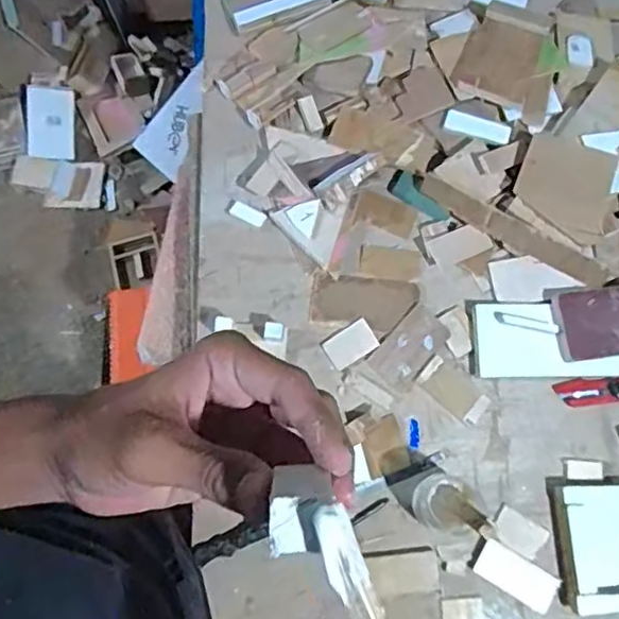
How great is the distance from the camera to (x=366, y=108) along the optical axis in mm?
884

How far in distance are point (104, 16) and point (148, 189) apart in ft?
1.702

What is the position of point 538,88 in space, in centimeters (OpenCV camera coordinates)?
(33.4, -32.2, 87.0)

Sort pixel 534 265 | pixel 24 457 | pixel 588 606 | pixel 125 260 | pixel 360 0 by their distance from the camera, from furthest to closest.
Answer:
1. pixel 125 260
2. pixel 360 0
3. pixel 534 265
4. pixel 588 606
5. pixel 24 457

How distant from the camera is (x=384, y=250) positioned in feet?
2.782

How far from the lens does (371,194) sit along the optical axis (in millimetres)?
857

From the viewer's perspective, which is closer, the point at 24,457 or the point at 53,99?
the point at 24,457

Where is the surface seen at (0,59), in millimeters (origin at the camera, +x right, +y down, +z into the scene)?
(-749, -611, 1573)

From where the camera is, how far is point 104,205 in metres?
1.598

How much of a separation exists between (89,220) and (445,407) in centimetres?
112.1

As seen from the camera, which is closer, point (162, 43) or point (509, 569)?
point (509, 569)

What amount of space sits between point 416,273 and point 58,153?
112.1 centimetres

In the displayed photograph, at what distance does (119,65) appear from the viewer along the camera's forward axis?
5.183 ft

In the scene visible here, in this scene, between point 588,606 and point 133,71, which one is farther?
point 133,71

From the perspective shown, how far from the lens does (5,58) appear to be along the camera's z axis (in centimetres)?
157.4

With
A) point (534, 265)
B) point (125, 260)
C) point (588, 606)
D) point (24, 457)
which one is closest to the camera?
point (24, 457)

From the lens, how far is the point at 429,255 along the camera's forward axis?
0.840 m

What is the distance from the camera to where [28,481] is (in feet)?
1.000

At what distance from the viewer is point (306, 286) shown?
2.720 ft

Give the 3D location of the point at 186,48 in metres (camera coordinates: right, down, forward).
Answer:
(-0.323, -0.692, 1.655)

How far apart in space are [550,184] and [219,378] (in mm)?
671

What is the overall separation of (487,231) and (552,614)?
18.51 inches

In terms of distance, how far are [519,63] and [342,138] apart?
0.288 meters
